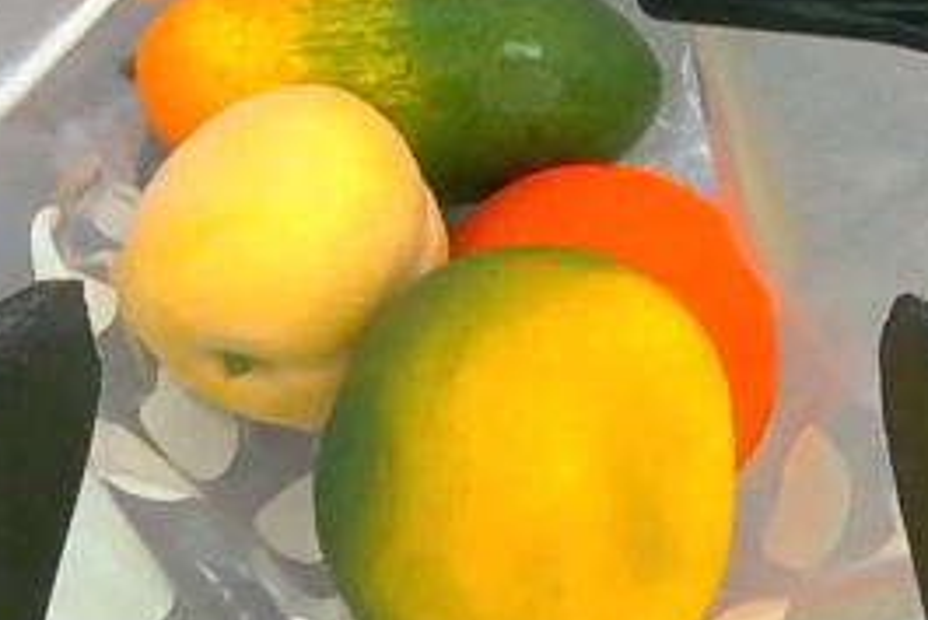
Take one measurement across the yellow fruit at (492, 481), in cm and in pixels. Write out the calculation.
True size ≈ 6.8 cm
Opposite edges: (316, 481), (733, 481)
Size in the image = 733 - 316 = 417 px
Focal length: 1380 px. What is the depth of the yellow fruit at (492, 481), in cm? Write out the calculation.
Distance from the camera = focal length × true size / size in the image = 1380 × 6.8 / 417 = 22.5 cm
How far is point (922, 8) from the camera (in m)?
0.141
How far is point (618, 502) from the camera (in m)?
0.213
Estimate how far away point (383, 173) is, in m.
0.256
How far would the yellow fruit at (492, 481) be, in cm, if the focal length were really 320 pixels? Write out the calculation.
Distance from the camera = focal length × true size / size in the image = 320 × 6.8 / 417 = 5.2 cm
